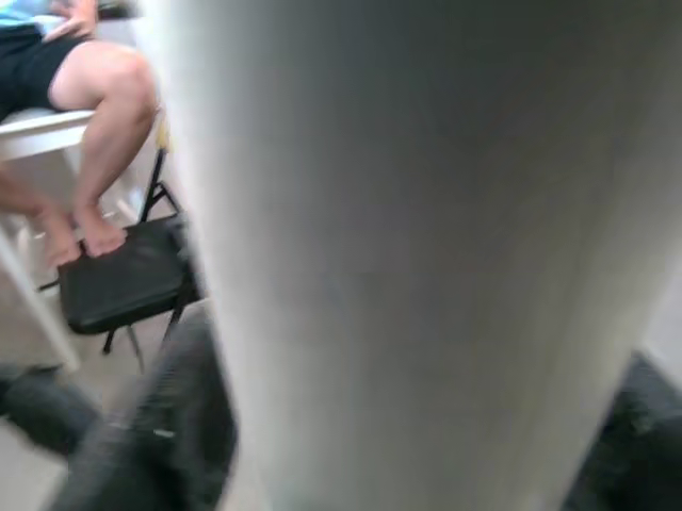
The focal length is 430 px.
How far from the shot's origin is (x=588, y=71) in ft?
0.135

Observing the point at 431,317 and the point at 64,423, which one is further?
the point at 64,423

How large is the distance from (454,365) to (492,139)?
29mm

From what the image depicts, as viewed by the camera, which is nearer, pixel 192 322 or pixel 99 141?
pixel 192 322

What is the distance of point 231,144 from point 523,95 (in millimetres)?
31

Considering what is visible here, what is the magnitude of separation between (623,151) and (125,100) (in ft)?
3.581

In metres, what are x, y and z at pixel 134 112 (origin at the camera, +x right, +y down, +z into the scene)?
(-0.474, -0.316, 0.961)

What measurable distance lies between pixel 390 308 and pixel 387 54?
2.8 centimetres

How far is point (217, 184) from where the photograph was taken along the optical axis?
0.053 m

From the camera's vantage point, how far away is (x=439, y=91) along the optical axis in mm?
42

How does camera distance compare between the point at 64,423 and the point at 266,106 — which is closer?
the point at 266,106

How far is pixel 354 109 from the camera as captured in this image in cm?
4.4

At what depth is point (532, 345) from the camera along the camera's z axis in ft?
0.177

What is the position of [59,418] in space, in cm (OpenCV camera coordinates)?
(-11.8, 6.9, 17.6)

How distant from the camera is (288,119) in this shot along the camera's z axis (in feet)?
0.150

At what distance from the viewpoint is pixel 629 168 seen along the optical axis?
0.046m

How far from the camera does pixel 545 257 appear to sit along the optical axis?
49 millimetres

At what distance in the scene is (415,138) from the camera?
4.4 centimetres

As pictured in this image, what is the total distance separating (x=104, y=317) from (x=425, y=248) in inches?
40.27

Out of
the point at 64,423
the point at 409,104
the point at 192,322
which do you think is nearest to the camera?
the point at 409,104

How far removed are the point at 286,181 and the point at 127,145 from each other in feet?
3.638

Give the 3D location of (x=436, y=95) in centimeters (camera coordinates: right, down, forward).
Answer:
(0.9, -1.5, 4.2)

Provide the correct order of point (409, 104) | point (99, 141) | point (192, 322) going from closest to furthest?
point (409, 104)
point (192, 322)
point (99, 141)
